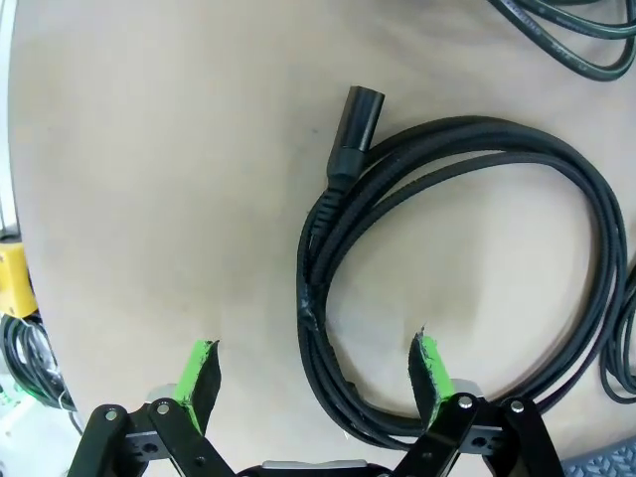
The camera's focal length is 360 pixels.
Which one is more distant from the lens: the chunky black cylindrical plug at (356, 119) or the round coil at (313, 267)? the round coil
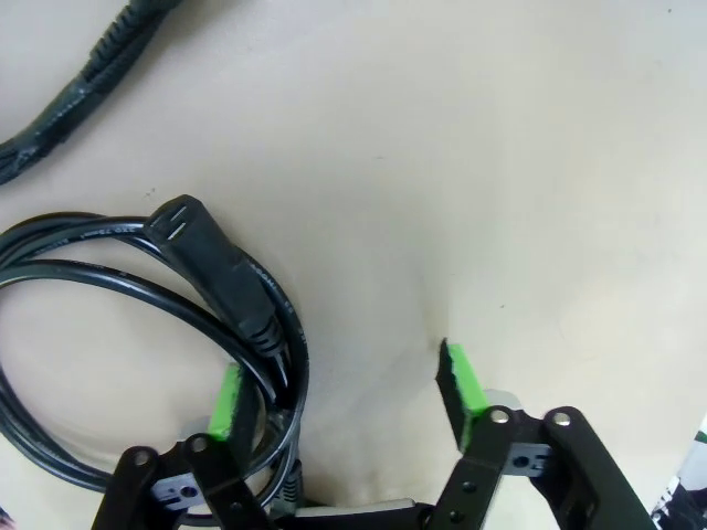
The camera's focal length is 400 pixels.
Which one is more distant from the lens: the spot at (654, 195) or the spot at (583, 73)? the spot at (654, 195)
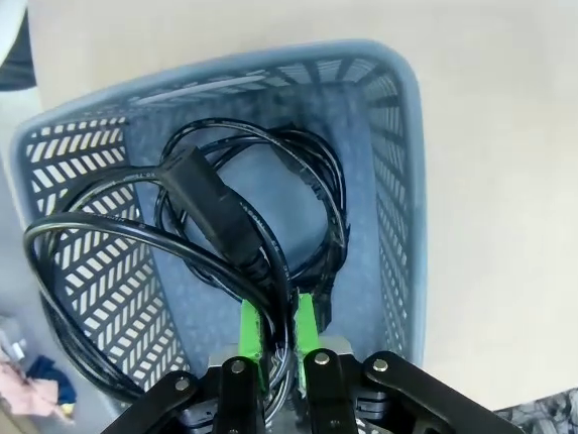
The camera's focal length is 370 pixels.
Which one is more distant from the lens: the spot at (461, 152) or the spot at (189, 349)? the spot at (189, 349)
